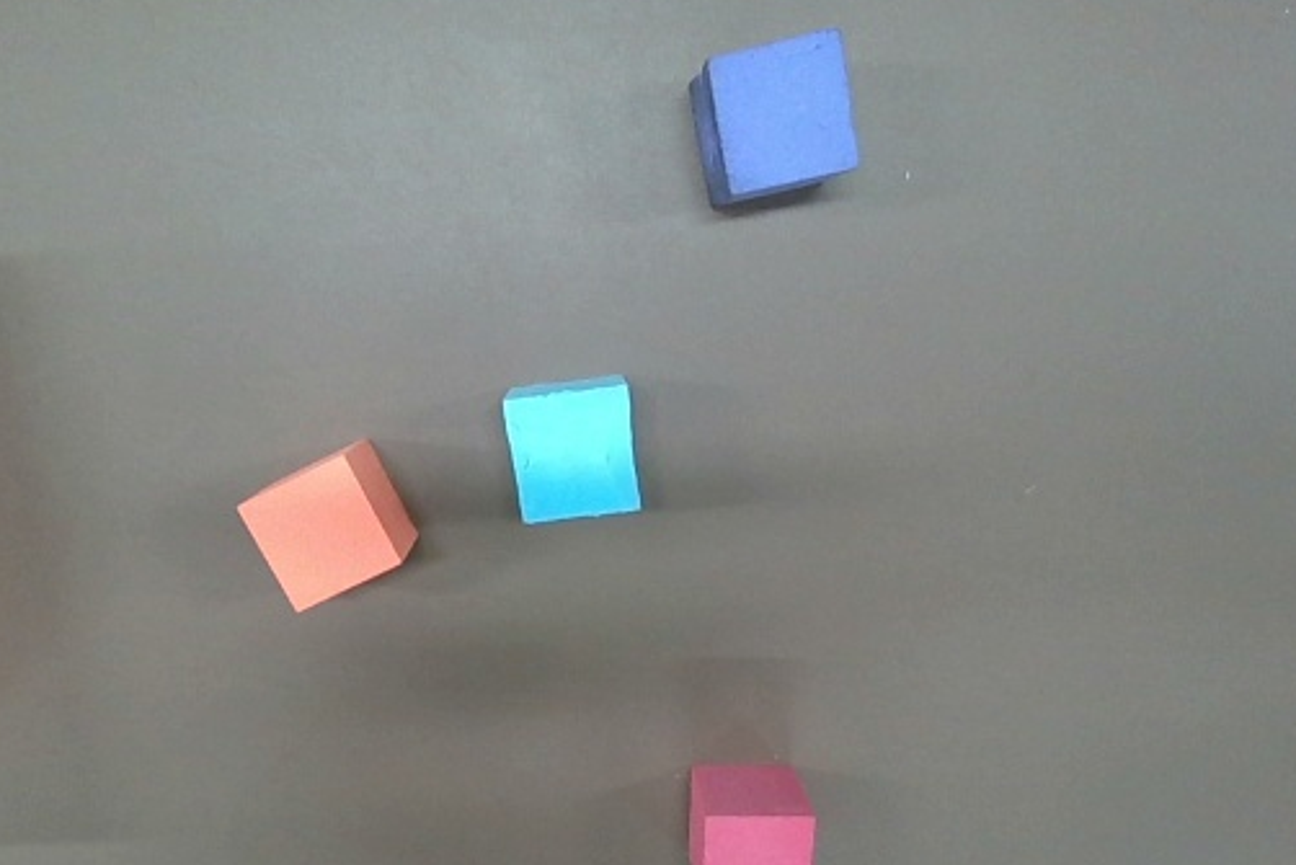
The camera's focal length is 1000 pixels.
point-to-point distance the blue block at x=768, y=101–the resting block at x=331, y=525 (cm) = 27.7
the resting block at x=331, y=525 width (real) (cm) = 7.3
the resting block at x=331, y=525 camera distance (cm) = 48.4
